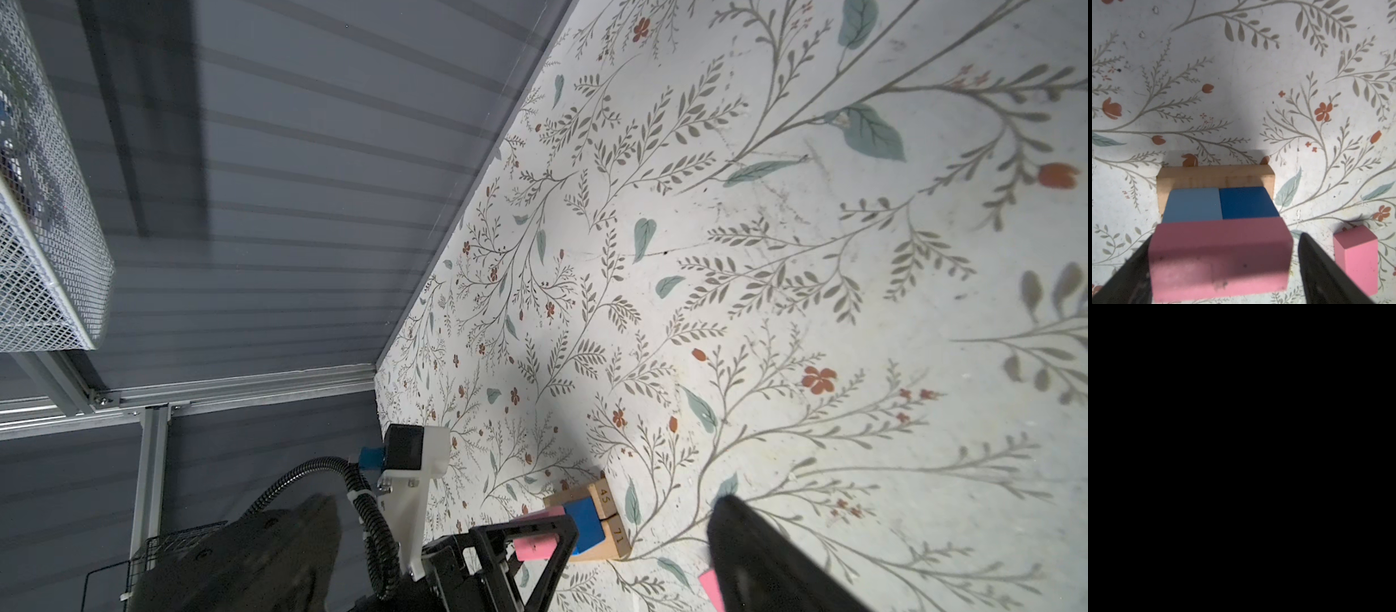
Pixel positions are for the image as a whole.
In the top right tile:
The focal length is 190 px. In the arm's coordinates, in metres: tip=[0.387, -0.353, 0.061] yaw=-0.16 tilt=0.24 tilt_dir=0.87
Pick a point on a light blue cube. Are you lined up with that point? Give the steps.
Light blue cube: pixel (1193, 204)
Going straight down, the gripper lands at: (1227, 245)
Error right in the image ≈ -0.017 m
Error up in the image ≈ 0.015 m
Image right, in the arm's axes = (cos(yaw), sin(yaw)) = (cos(-0.16), sin(-0.16)) = (0.987, -0.159)
Image up, in the arm's axes = (-sin(yaw), cos(yaw)) = (0.159, 0.987)
Move = error right × image right + error up × image up = -0.017 × (0.987, -0.159) + 0.015 × (0.159, 0.987) = (-0.014, 0.018) m
New position = tip + move = (0.387, -0.353) + (-0.014, 0.018) = (0.373, -0.335) m
Distance to move = √((-0.014)² + 0.018²) = 0.023 m
Lined up (within 0.02 m)? 0.023 ≥ 0.02, so no
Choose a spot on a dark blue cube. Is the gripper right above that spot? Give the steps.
Dark blue cube: pixel (1247, 202)
Going straight down, the gripper lands at: (1227, 245)
Error right in the image ≈ 0.014 m
Error up in the image ≈ 0.012 m
Image right, in the arm's axes = (cos(yaw), sin(yaw)) = (cos(-0.16), sin(-0.16)) = (0.987, -0.159)
Image up, in the arm's axes = (-sin(yaw), cos(yaw)) = (0.159, 0.987)
Move = error right × image right + error up × image up = 0.014 × (0.987, -0.159) + 0.012 × (0.159, 0.987) = (0.016, 0.010) m
New position = tip + move = (0.387, -0.353) + (0.016, 0.010) = (0.403, -0.343) m
Distance to move = √(0.016² + 0.010²) = 0.019 m
Lined up (within 0.02 m)? 0.019 < 0.02, so yes
